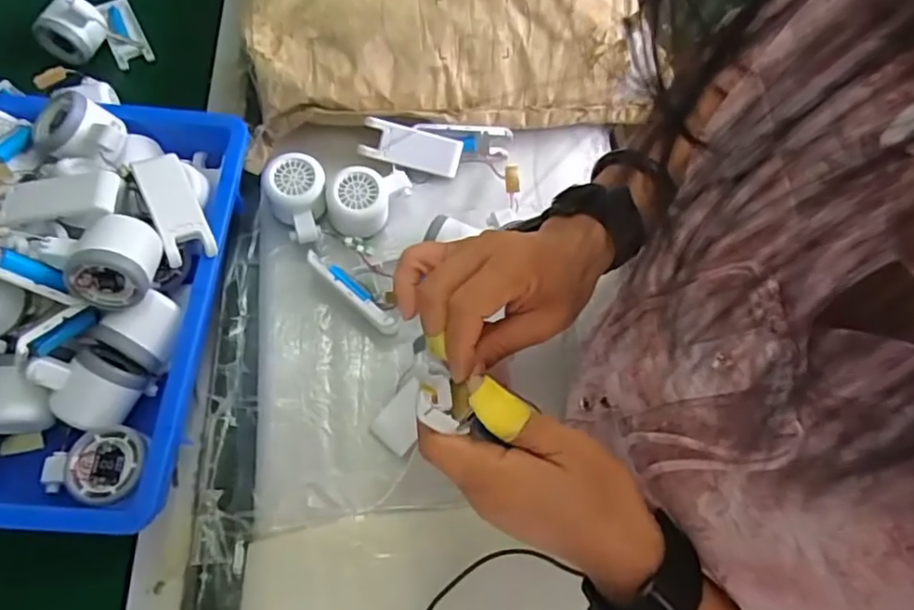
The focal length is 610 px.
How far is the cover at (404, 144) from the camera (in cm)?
62.3
